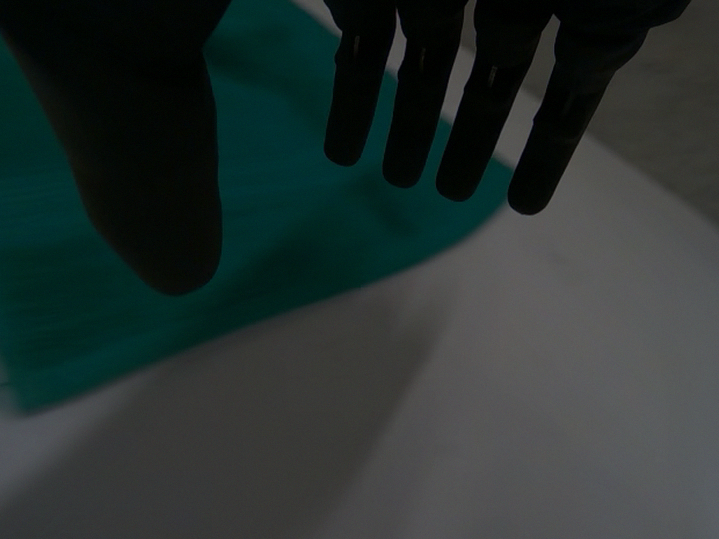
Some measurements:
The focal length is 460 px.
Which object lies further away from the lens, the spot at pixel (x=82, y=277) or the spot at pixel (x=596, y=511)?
The spot at pixel (x=596, y=511).

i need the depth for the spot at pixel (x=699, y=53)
54.8 cm.

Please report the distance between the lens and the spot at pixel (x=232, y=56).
35.3 cm.

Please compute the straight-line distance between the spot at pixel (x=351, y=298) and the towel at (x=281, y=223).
5.9 cm.

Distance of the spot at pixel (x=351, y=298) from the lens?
24.4 cm.

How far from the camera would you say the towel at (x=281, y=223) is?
25.8 cm.

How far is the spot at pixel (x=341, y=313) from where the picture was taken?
23.4 cm.

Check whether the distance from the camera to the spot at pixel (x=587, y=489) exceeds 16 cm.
Yes.

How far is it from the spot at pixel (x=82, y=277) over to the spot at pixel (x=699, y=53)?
69.1 cm.

